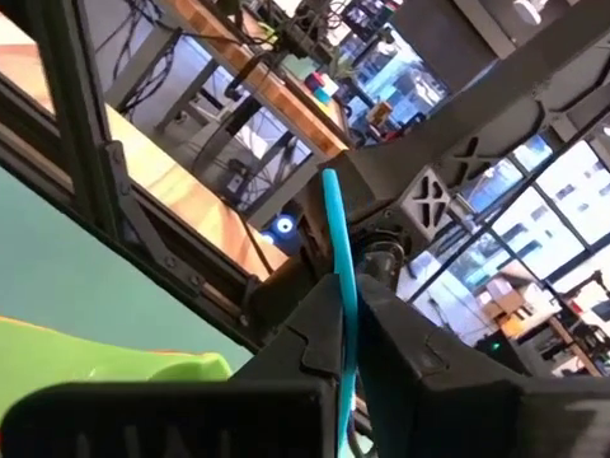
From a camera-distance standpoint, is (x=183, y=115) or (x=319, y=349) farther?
(x=183, y=115)

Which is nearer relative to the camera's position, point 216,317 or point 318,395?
point 318,395

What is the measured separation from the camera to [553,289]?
419.2cm

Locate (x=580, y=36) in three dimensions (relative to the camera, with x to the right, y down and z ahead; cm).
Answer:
(15.4, -10.7, 22.6)

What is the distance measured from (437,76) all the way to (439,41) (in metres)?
0.32

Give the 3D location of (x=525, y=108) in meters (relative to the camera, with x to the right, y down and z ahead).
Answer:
(0.128, -0.070, 0.237)

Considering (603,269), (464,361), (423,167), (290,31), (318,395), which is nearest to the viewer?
(318,395)

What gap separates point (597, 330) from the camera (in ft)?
10.57

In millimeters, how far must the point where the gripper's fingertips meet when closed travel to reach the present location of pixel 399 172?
155

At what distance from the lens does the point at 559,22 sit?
237 mm

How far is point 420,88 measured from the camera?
385.9 cm

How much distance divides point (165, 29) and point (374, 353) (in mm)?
1299

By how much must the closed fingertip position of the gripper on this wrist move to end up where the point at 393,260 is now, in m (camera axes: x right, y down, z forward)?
(0.039, 0.000, 0.138)

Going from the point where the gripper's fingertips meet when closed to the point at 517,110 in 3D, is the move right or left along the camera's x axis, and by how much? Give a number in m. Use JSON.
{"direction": "right", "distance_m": 0.110}

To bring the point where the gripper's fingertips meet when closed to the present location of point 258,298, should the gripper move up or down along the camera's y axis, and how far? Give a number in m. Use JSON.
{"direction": "down", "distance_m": 0.033}

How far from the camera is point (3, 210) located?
0.749 ft

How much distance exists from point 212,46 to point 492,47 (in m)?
3.54

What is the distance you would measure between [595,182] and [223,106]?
3.81m

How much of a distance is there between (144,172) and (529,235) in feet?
15.55

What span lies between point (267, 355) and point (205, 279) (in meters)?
0.25

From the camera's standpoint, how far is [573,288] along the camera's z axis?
148.56 inches

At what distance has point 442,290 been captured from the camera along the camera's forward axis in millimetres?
4192

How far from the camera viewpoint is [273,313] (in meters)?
0.30

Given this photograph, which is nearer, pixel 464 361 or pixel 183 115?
pixel 464 361

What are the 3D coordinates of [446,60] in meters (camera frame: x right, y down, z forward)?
(1.344, -1.593, 3.885)

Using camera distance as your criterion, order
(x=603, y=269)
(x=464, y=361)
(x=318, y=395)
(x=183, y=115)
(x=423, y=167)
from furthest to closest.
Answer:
1. (x=603, y=269)
2. (x=183, y=115)
3. (x=423, y=167)
4. (x=464, y=361)
5. (x=318, y=395)

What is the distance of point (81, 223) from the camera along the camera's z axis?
0.843 feet
